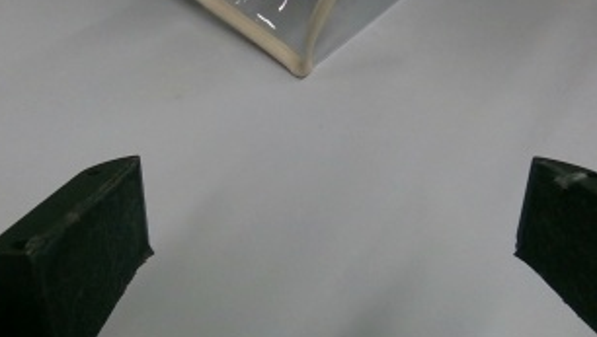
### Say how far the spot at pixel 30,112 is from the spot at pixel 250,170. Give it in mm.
Estimated: 123 mm.

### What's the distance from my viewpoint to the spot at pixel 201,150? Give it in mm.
215 mm, roughly.

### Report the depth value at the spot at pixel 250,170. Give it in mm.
The camera is 211 mm from the spot at pixel 250,170.

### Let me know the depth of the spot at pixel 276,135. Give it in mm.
Roughly 225 mm.

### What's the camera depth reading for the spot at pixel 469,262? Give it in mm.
I'd estimate 193 mm.

